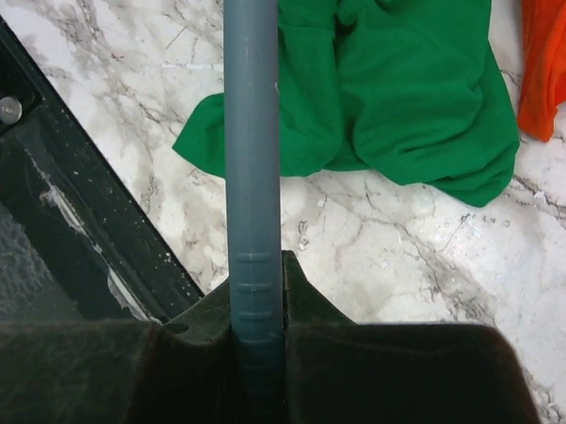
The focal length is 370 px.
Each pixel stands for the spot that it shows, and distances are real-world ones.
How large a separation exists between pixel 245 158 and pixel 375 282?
1.023 feet

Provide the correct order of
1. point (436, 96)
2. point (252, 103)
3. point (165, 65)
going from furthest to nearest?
1. point (165, 65)
2. point (436, 96)
3. point (252, 103)

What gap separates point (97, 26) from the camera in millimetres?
384

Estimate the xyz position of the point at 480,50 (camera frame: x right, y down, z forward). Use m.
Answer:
(0.153, -0.126, 0.282)

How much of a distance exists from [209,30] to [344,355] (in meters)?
0.391

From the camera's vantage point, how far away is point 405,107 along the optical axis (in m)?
0.299

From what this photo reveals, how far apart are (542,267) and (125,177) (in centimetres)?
41.2

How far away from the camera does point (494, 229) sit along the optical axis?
0.331m

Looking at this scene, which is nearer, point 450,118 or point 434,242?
point 450,118

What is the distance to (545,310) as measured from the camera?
0.327m

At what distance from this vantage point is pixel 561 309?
0.325m

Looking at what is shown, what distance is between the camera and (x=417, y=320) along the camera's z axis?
1.137 ft

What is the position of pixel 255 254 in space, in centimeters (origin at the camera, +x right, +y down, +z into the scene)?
(-0.5, 0.8, 6.8)

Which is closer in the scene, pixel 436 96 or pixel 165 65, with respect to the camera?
pixel 436 96

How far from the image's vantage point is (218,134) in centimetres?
35.3

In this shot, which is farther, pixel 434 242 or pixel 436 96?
pixel 434 242

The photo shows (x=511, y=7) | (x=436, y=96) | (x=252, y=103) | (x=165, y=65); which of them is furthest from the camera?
(x=165, y=65)

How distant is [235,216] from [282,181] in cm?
29.5

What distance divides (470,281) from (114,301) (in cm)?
35.9

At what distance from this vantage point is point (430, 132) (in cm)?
29.8

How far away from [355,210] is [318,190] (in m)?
0.039

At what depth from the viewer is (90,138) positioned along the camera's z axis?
0.392m

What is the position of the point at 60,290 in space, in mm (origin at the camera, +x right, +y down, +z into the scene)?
(-244, 86, 404)
